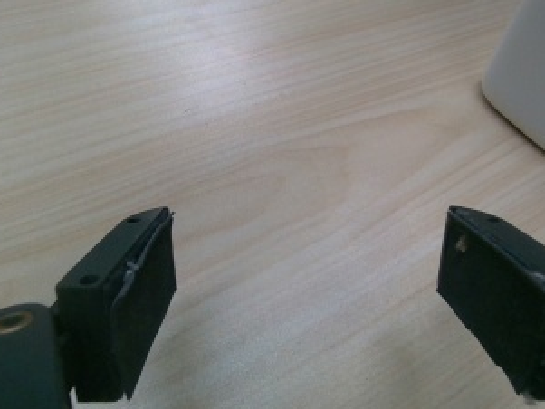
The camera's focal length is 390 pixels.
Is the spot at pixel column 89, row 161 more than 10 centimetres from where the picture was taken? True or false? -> true
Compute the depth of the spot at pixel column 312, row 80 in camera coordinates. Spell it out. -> eighteen centimetres
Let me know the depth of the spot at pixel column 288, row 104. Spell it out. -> seventeen centimetres
